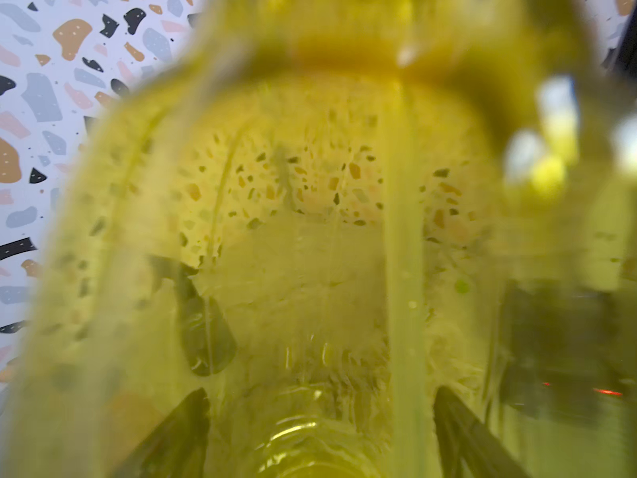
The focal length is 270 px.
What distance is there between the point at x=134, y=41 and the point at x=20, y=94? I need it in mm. 209 millimeters
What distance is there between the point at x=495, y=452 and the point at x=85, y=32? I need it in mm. 725 millimeters
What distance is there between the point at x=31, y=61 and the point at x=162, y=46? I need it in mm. 217 millimeters
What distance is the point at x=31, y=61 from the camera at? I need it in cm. 44.4 centimeters
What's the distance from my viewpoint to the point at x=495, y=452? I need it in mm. 64 millimeters
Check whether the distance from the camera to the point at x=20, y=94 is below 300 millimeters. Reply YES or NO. NO
